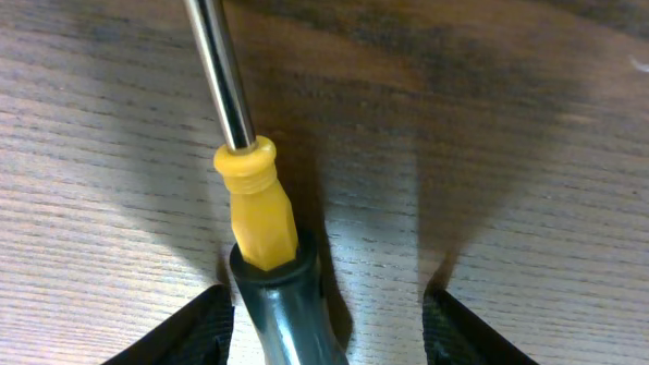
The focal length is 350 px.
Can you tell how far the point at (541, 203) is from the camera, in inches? 2.9 in.
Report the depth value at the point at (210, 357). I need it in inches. The point at (210, 357) sits about 3.2 in away.
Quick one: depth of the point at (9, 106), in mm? It's 66 mm away.
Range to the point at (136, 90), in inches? The camera is 2.5 in from the point at (136, 90).
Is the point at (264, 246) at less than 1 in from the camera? no
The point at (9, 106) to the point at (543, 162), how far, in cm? Just about 10.2 cm.
